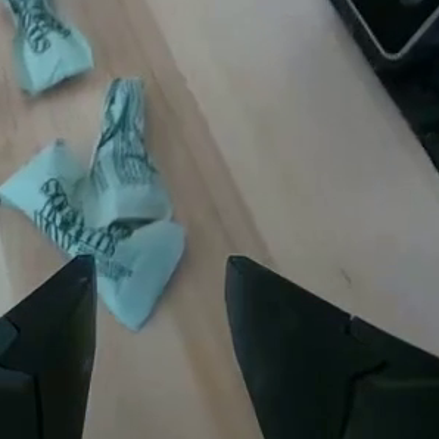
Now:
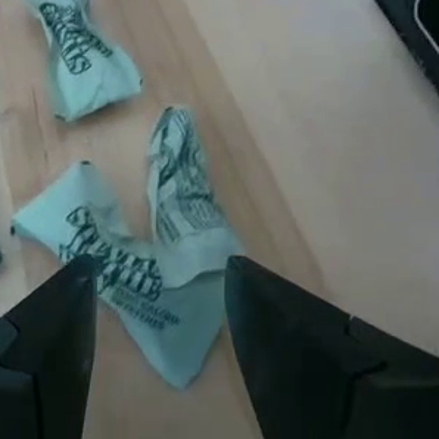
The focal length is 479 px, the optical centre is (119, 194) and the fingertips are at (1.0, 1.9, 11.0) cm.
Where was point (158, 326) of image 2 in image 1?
[113, 277]
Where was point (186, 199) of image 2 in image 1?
[120, 158]
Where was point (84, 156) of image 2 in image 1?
[46, 124]
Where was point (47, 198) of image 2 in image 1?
[27, 173]
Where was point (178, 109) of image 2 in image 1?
[125, 80]
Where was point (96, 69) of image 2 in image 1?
[55, 49]
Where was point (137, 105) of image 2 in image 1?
[92, 76]
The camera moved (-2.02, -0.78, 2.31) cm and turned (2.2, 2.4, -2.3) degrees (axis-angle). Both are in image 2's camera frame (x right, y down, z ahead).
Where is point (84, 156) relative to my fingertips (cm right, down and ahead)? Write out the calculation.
In image 1: (46, 124)
Lens distortion: small
Without the rotation = (46, 124) rotated by (-2.2, -2.4, 2.3) degrees = (28, 139)
Disparity in x = 28 - 84 = -56 px
Pixels from centre = 28 - 119 = -91 px
Depth = (focal length * move right - pixels from centre * move ahead) / disparity = (479 * (-2.02) - (-91) * 2.31) / (-56) = (-967.58 - (-210.21)) / (-56) = -757.37 / (-56) = 13.5 cm
Right of the camera = (x - centre x) * depth / focal length = (84 - 119) * 13.5 / 479 = -1.0 cm
Down from the camera = (y - centre y) * depth / focal length = (156 - 194) * 13.5 / 479 = -1.1 cm
Offset = (right, down, depth) - fingertips = (-1.0, -1.1, 13.5) - (1.0, 1.9, 11.0) = (-2.0, -3.0, 2.5) cm
Between the fingers? no
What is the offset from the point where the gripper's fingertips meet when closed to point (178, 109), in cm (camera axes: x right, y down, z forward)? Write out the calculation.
In image 1: (125, 80)
Lens distortion: small
Without the rotation = (125, 80) rotated by (-2.2, -2.4, 2.3) degrees = (109, 99)
Disparity in x = 109 - 178 = -69 px
Pixels from centre = 109 - 119 = -10 px
Depth = (focal length * move right - pixels from centre * move ahead) / disparity = (479 * (-2.02) - (-10) * 2.31) / (-69) = (-967.58 - (-23.1)) / (-69) = -944.48 / (-69) = 13.7 cm
Right of the camera = (x - centre x) * depth / focal length = (178 - 119) * 13.7 / 479 = 1.7 cm
Down from the camera = (y - centre y) * depth / focal length = (109 - 194) * 13.7 / 479 = -2.4 cm
Offset = (right, down, depth) - fingertips = (1.7, -2.4, 13.7) - (1.0, 1.9, 11.0) = (0.7, -4.3, 2.7) cm
Between the fingers? no
